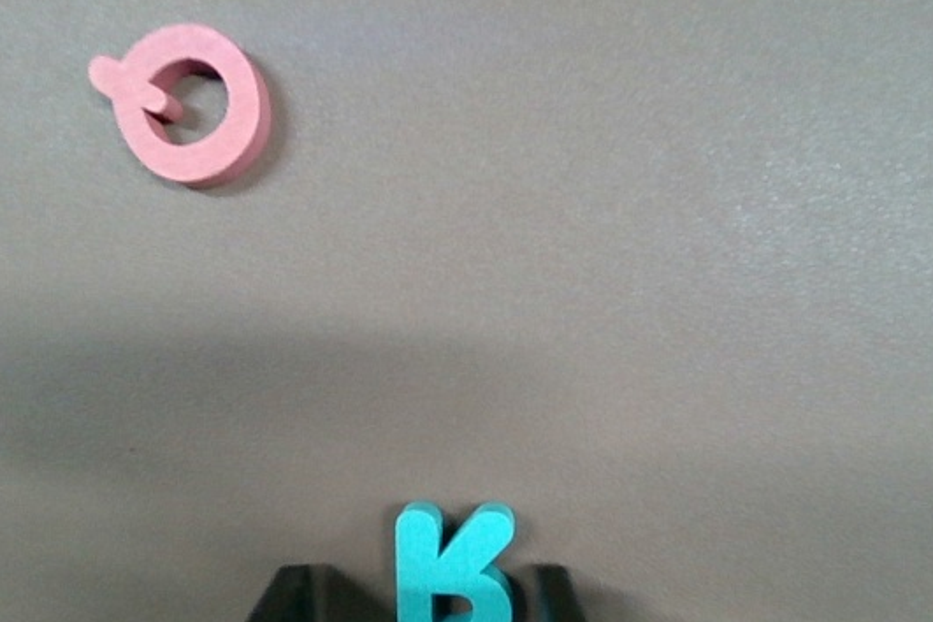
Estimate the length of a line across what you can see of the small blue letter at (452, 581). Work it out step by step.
Physical size: about 2.4 cm
Opposite edges: (397, 581), (506, 581)
Size in pixels = 506 - 397 = 109 px
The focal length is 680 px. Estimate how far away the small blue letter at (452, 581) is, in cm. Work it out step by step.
Distance = focal length * physical size / size in pixels = 680 * 2.4 / 109 = 15.0 cm
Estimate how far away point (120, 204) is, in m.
0.155
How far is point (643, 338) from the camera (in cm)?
14.7
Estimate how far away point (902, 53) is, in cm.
13.8
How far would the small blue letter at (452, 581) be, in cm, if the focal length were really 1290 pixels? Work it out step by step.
Distance = focal length * physical size / size in pixels = 1290 * 2.4 / 109 = 28.4 cm
